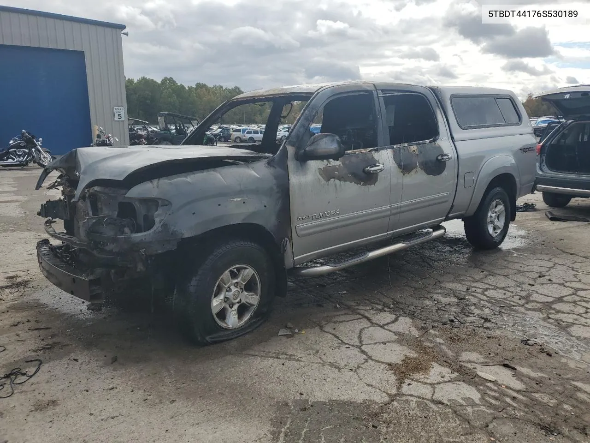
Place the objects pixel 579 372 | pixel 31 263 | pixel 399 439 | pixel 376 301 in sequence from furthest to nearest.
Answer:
pixel 31 263 → pixel 376 301 → pixel 579 372 → pixel 399 439

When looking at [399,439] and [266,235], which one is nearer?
[399,439]

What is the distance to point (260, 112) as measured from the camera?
5188 mm

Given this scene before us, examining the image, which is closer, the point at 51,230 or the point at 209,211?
the point at 209,211

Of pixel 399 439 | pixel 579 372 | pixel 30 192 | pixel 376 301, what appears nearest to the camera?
pixel 399 439

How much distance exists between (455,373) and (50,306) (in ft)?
11.0

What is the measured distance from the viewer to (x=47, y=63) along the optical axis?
18047 mm

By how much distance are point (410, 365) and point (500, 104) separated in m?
4.11

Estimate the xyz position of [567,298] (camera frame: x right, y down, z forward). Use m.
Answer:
(2.50, 0.70, 4.45)

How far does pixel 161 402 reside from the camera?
2.84m

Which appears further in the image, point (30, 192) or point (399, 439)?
point (30, 192)

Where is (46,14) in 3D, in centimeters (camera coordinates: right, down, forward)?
(-892, -743, 1742)

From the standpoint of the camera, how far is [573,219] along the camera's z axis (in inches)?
304

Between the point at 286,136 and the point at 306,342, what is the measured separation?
162 centimetres

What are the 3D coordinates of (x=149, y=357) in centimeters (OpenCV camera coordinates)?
(-101, 94, 338)

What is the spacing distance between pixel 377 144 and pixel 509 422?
2.56 m

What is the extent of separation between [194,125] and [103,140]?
4026 mm

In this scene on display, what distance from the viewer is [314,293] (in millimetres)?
4664

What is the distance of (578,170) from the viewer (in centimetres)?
828

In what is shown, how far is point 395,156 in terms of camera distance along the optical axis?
4500 millimetres

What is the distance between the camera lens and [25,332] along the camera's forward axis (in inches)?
147

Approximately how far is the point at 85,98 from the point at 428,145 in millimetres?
17665

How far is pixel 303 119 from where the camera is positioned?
13.0 ft
